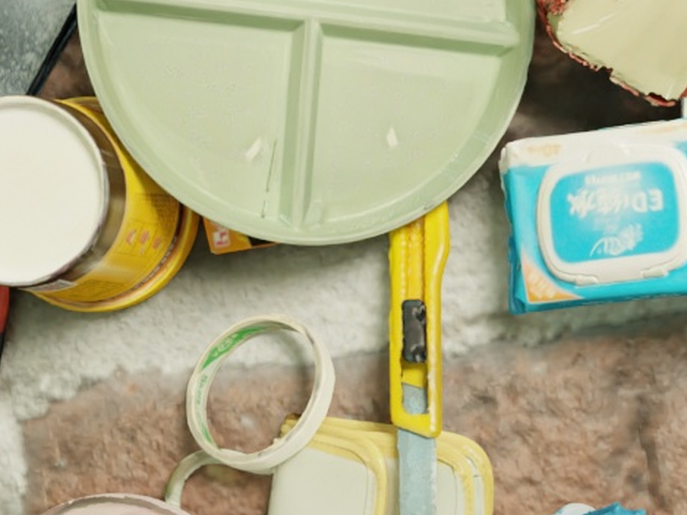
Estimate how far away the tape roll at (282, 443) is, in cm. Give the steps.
Edge pixels: (262, 314), (262, 474)
True size ≈ 8.5 cm
Apparent size = 474 - 314 = 160 px
Focal length ≈ 1340 px
Depth = focal length · true size / apparent size = 1340 · 8.5 / 160 = 71.2 cm
